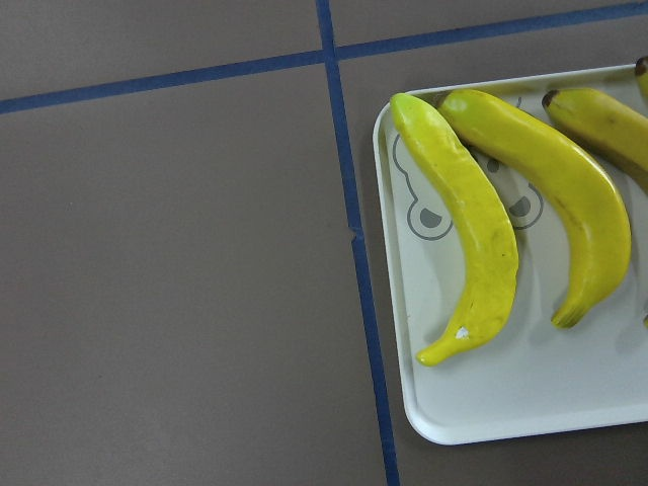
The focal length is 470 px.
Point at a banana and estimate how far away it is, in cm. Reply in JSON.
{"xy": [579, 189], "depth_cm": 32.3}
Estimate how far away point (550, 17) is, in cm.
35.1
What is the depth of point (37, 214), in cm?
36.3
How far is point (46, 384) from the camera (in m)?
0.370
